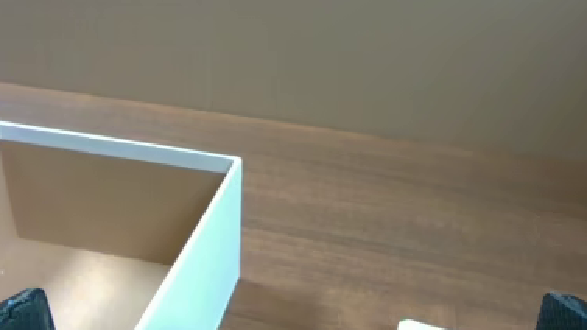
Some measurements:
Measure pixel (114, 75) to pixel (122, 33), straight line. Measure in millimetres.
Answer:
60 mm
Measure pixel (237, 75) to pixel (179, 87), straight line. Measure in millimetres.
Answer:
81 mm
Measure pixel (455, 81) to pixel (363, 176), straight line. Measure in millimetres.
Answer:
166 mm
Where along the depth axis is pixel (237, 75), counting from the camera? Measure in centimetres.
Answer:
63.0 cm
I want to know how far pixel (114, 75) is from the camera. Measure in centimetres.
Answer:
66.4 cm
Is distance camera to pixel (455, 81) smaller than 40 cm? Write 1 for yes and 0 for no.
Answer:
0
